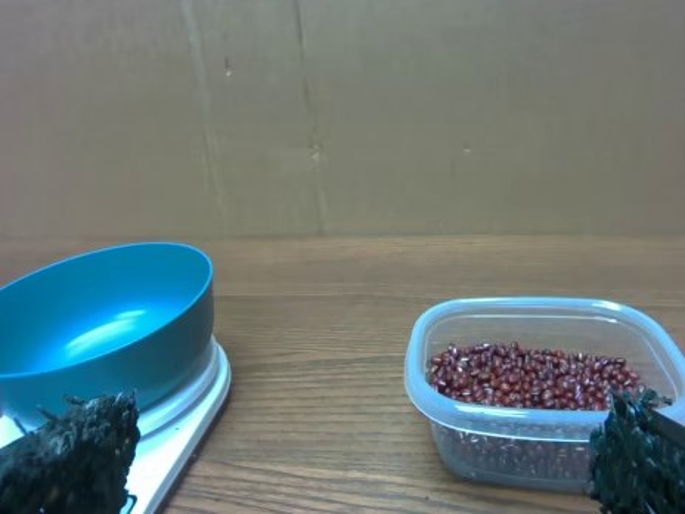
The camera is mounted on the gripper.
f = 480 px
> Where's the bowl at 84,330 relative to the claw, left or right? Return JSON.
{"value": "left"}
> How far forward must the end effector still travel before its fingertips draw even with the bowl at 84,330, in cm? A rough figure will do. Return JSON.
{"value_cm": 25}
